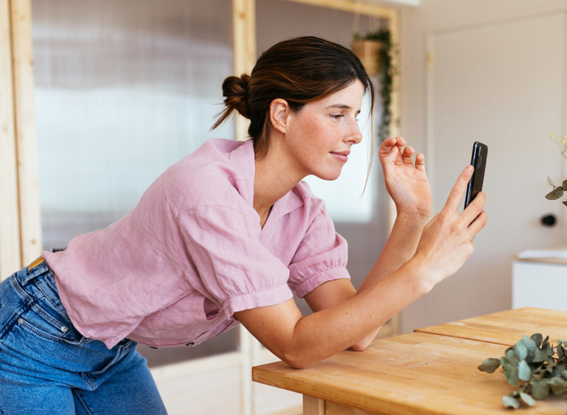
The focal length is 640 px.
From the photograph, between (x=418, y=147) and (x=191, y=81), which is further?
(x=418, y=147)

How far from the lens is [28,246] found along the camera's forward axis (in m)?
2.68

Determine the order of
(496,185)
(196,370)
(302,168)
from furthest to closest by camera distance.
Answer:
1. (496,185)
2. (196,370)
3. (302,168)

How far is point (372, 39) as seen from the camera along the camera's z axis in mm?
4113

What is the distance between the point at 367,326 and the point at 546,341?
0.98ft

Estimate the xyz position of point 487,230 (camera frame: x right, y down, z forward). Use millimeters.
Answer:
(1244, 140, 3865)

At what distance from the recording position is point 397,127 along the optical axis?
14.3 feet

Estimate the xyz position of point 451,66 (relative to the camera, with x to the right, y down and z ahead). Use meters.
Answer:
(1.07, -0.90, 4.03)

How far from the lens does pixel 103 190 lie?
2895mm

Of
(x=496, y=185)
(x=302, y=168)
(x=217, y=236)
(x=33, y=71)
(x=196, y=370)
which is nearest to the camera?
(x=217, y=236)

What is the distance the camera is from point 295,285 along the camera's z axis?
4.85 feet

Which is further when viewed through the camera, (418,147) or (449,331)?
(418,147)

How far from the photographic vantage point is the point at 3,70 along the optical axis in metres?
2.58

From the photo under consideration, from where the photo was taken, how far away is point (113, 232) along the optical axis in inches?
52.0

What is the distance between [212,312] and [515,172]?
114 inches

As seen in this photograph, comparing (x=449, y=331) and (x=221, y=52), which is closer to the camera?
(x=449, y=331)

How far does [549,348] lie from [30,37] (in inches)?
93.4

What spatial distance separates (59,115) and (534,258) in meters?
2.21

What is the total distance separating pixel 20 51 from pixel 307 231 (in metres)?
1.75

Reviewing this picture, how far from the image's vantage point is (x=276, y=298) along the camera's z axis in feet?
3.69

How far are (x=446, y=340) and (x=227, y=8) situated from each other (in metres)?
2.44

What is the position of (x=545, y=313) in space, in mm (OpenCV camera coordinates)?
(704, 285, 1708)

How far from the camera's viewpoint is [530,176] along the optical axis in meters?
3.64
